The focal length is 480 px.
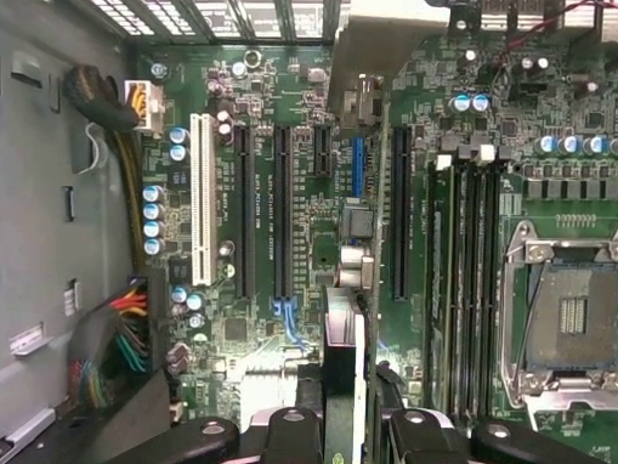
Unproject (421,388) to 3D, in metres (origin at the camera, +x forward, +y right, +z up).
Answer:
(0.256, 0.061, -0.084)

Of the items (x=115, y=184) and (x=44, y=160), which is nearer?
(x=44, y=160)

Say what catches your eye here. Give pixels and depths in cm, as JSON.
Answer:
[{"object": "motherboard", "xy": [299, 92], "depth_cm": 24.7}]

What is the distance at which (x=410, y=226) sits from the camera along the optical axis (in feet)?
0.821

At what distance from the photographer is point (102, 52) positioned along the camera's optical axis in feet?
0.721

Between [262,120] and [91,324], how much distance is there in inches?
4.99

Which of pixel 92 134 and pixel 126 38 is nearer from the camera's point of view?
pixel 92 134

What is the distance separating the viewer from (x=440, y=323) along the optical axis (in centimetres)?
25.3

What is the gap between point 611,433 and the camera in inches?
10.20

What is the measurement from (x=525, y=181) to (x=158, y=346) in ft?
0.681

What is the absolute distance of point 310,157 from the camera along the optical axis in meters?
0.250

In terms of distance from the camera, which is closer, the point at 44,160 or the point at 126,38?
the point at 44,160

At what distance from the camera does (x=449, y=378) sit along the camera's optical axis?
0.255 meters

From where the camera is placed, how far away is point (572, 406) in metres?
0.252

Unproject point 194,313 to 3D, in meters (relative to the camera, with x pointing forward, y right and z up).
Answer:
(0.256, -0.061, -0.044)

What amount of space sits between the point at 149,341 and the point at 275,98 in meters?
0.137

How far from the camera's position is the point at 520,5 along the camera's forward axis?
8.86 inches

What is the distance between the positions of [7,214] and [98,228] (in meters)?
0.063
